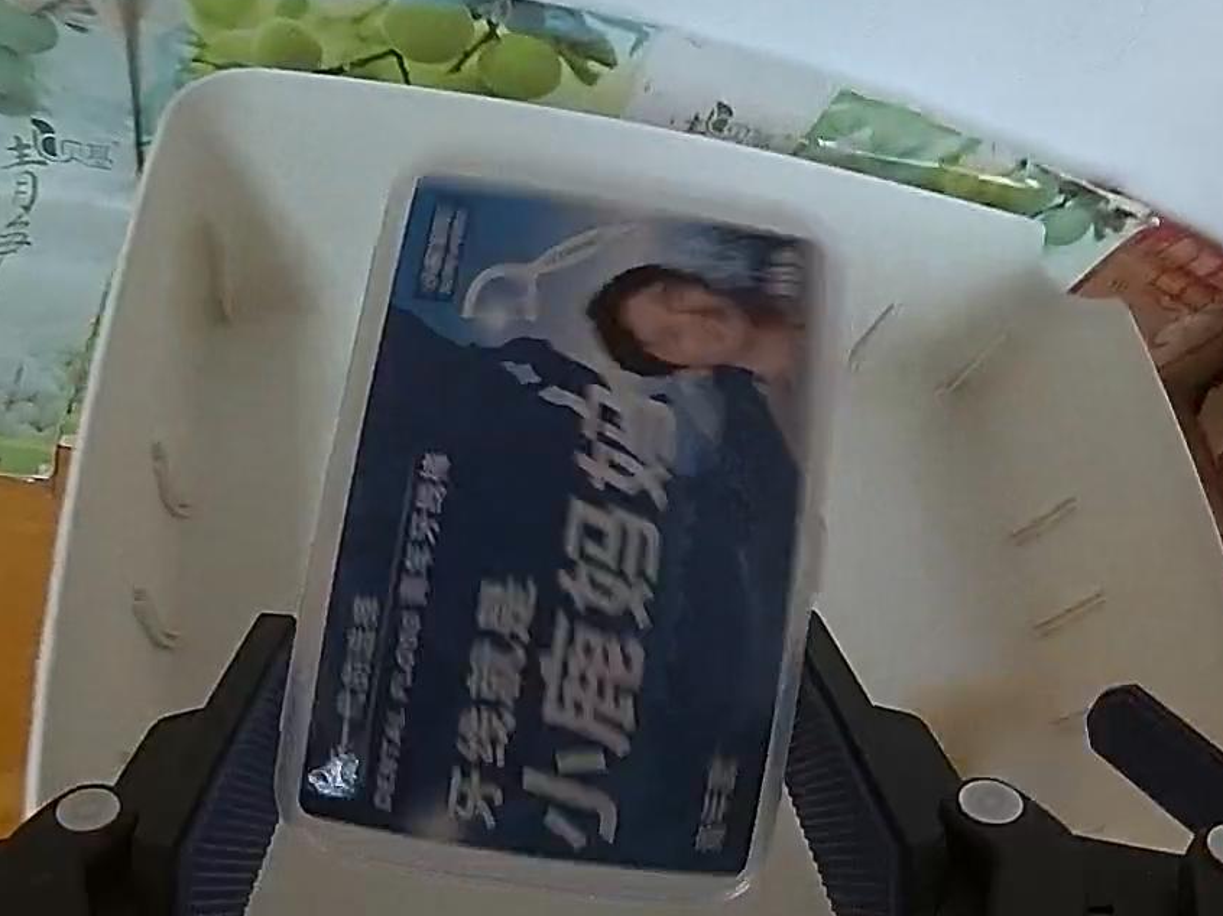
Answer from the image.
From the image, the width of the blue label at (571, 516) is estimated at 5.0 cm.
The depth of the blue label at (571, 516) is 9.4 cm.
